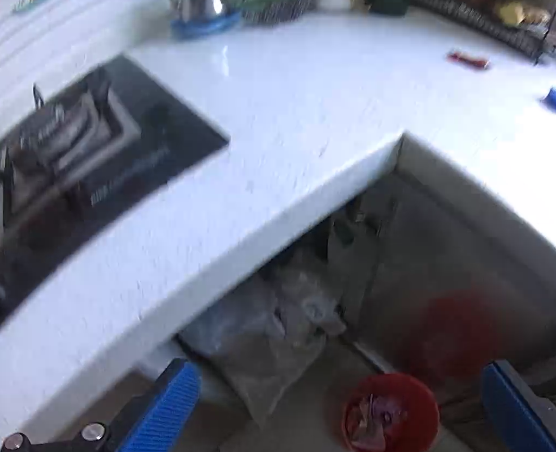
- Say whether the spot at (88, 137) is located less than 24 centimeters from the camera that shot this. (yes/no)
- no
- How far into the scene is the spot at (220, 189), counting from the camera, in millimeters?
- ~276 millimeters
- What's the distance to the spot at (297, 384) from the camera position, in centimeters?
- ~89.7 centimeters
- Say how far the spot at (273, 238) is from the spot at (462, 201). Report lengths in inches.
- ~7.1 inches
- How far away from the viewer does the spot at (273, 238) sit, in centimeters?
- ~26.9 centimeters
